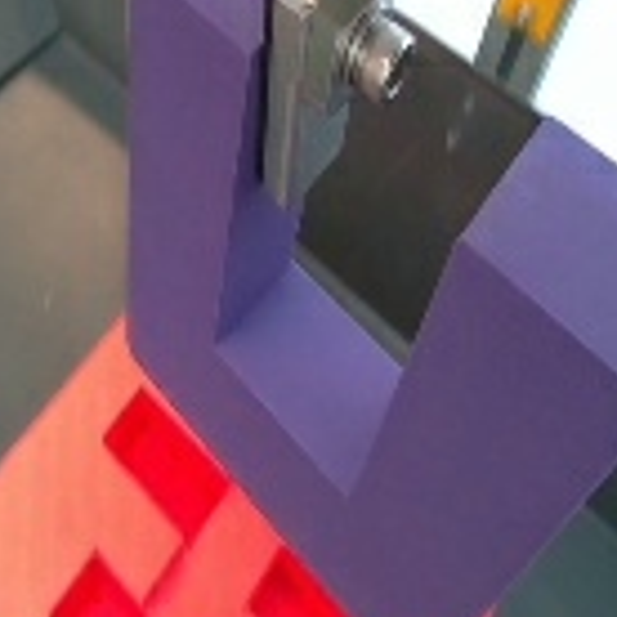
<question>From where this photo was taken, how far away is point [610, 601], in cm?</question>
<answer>45.2</answer>
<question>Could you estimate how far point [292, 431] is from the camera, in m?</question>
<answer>0.165</answer>
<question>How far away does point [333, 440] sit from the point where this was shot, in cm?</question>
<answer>16.6</answer>
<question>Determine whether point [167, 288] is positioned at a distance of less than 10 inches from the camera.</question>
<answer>Yes</answer>
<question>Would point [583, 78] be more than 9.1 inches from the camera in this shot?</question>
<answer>Yes</answer>
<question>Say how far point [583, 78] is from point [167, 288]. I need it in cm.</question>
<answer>34.9</answer>
